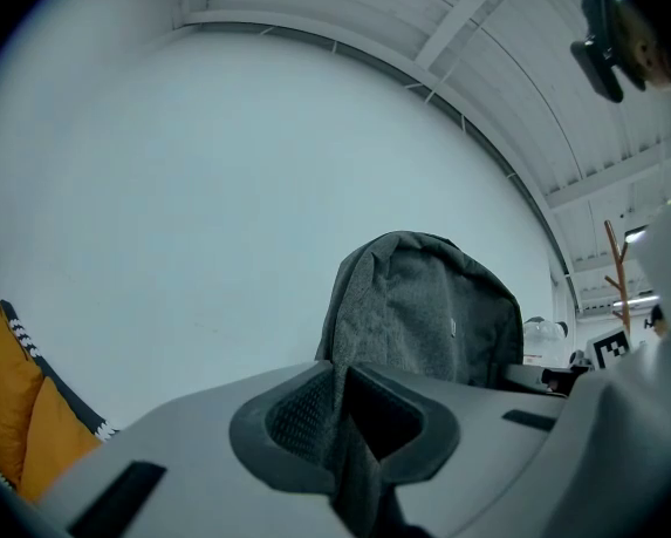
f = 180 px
Tell me how far it is between the surface at x=372, y=123 and the surface at x=214, y=353. Answer in cm. Tell me briefly.
Answer:
Straight line: 101.1 cm.
Tell me how far it is between the surface at x=295, y=286 and the surface at x=497, y=263. Answer in cm. Tell me briefly.
Answer:
Straight line: 100.0 cm.
Tell me how far it is between the surface at x=233, y=365 and the surface at x=255, y=161. Answer in cm. Tell me briefly.
Answer:
Straight line: 54.5 cm.
Which one is deeper in the image, the surface at x=255, y=161 or the surface at x=372, y=123? Answer in a sentence.
Answer:
My answer is the surface at x=372, y=123.
